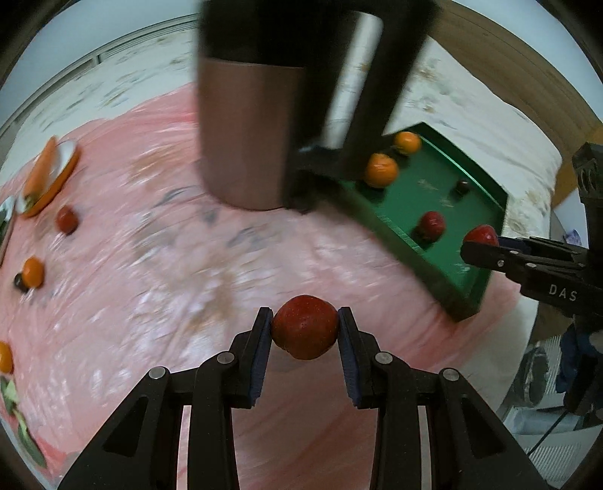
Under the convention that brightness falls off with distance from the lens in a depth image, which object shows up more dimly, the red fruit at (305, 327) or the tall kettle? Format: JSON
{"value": "the tall kettle"}
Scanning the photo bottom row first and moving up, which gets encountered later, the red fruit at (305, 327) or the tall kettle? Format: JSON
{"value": "the tall kettle"}
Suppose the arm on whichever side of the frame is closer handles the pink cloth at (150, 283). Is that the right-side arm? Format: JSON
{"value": "no"}
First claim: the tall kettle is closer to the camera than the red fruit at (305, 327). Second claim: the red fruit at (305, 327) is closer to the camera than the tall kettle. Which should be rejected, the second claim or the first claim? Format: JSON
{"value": "the first claim"}
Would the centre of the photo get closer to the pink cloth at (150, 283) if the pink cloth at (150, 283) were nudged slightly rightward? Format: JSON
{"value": "yes"}
